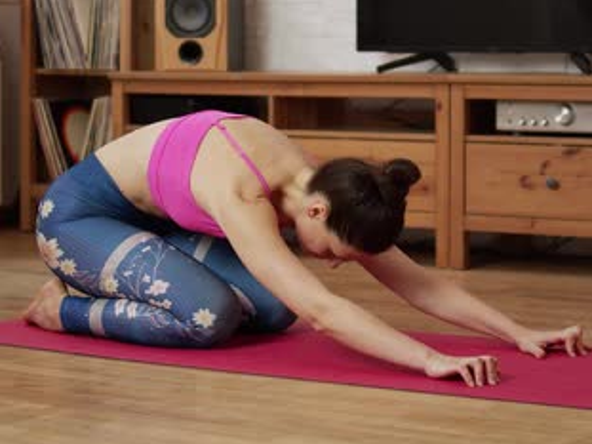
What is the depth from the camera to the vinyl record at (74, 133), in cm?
561.7
